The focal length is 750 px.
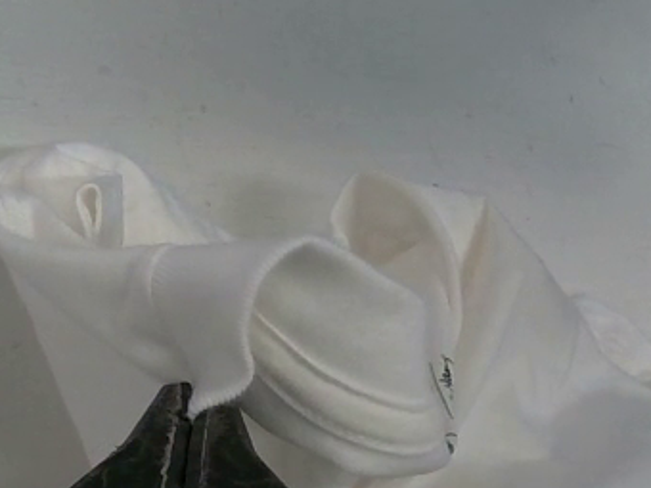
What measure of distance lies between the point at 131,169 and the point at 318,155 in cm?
11.2

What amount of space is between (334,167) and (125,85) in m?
0.095

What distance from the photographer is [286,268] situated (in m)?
0.142

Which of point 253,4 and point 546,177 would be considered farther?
point 546,177

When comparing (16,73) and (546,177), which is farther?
(546,177)

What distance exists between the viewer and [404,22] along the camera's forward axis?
0.373m

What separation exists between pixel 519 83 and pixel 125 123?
21.7cm

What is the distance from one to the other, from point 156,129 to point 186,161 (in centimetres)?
1.7

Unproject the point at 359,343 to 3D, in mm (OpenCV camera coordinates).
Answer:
(6, 20, 149)

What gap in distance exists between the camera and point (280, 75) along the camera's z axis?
32.5 centimetres

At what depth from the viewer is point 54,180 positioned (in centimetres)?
21.7

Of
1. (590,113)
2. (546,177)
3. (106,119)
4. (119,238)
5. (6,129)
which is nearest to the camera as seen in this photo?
(119,238)

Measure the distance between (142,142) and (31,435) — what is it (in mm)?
115

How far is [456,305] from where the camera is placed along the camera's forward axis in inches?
9.37

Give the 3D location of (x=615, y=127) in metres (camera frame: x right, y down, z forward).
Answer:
(0.157, -0.063, 0.443)

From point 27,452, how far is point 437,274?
0.143 metres

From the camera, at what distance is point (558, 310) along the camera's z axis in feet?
0.858

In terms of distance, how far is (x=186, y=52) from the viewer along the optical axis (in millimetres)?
302

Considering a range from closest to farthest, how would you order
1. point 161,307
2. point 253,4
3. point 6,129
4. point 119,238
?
point 161,307 < point 119,238 < point 6,129 < point 253,4

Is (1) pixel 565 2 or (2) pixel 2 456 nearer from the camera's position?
(2) pixel 2 456

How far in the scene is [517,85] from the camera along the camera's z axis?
1.333 feet

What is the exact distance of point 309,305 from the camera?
0.475 feet

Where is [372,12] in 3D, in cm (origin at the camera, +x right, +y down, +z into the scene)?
(2.0, -10.6, 36.3)
